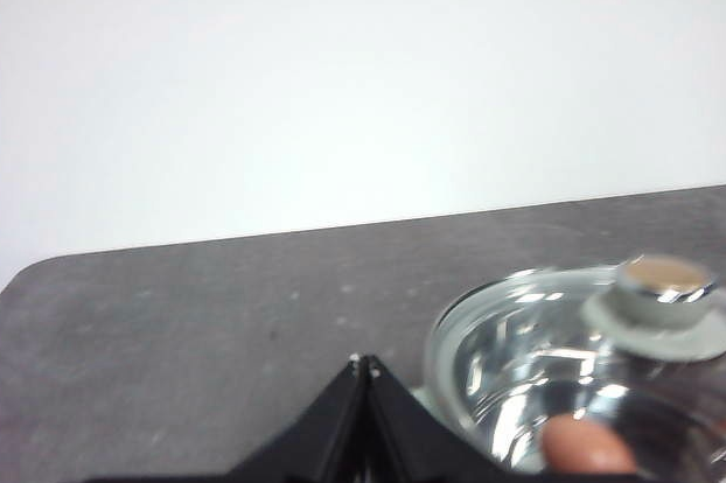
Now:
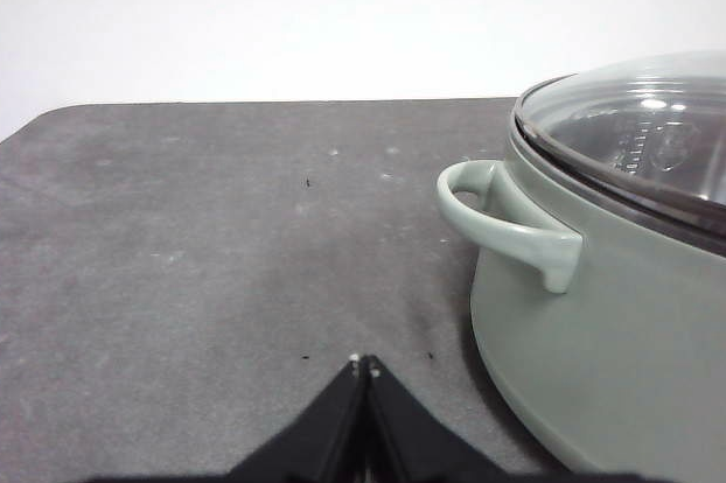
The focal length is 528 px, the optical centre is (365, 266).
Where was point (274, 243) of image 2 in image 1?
[246, 410]
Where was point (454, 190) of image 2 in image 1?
hidden
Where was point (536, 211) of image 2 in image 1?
hidden
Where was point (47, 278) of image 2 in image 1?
[45, 473]
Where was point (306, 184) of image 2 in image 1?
[271, 337]
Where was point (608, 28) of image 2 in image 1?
[527, 153]
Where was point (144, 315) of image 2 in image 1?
out of view
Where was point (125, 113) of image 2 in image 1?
[100, 264]
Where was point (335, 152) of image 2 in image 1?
[296, 294]
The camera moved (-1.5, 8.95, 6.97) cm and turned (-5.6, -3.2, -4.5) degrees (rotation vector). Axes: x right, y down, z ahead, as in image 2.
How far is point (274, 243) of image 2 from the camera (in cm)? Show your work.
Same point in image 1: (246, 410)
Lens distortion: small
With the camera's turn undone = (246, 410) rotated by (5.6, 3.2, 4.5) degrees = (270, 346)
Shift in y = 346 − 243 = 103 px
Pixels from centre = 346 − 266 = 80 px
Depth = (focal length × move down − pixels from centre × move ahead) / shift = (528 × 8.95 − 80 × 6.97) / 103 = (4725.6 − 557.6) / 103 = 4168 / 103 = 40.5 cm
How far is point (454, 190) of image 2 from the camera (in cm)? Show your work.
Same point in image 1: hidden, so can't triangulate
Estimated depth ≈ 22.6 cm
